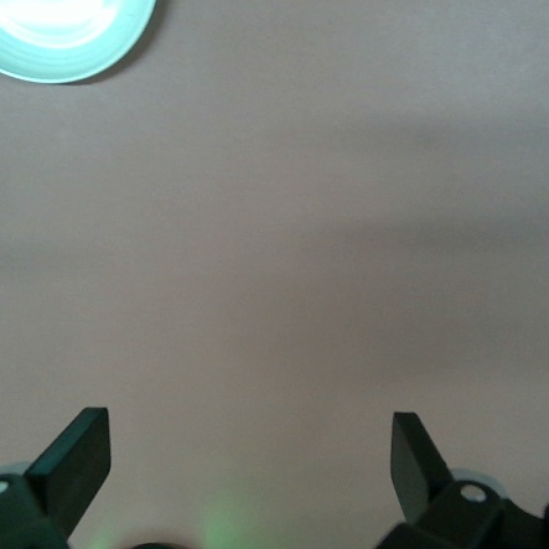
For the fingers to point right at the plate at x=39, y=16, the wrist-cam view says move up.
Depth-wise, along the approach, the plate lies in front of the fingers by 26.7 cm.
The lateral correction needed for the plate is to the left.
